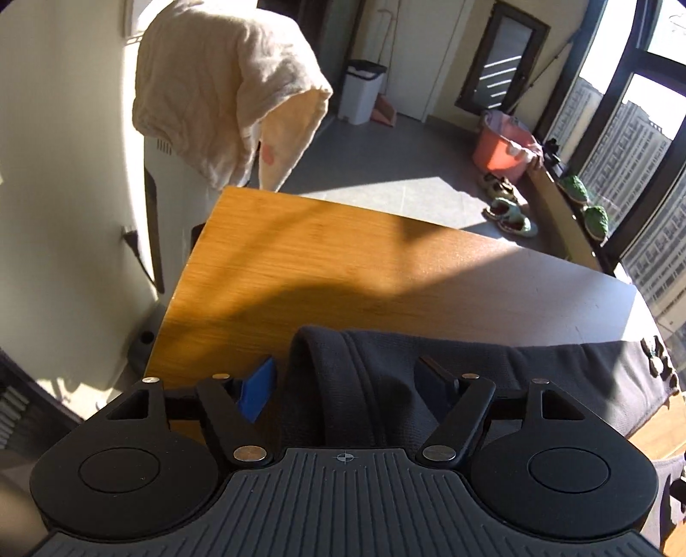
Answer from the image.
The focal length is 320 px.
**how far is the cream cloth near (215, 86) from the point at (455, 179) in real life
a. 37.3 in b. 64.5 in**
b

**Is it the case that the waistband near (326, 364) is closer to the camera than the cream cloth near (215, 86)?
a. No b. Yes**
b

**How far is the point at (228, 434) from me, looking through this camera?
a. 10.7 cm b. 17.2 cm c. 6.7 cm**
c

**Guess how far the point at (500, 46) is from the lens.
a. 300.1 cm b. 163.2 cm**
b

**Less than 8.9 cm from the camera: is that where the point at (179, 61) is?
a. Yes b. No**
b

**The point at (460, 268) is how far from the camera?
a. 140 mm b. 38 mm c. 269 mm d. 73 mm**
c

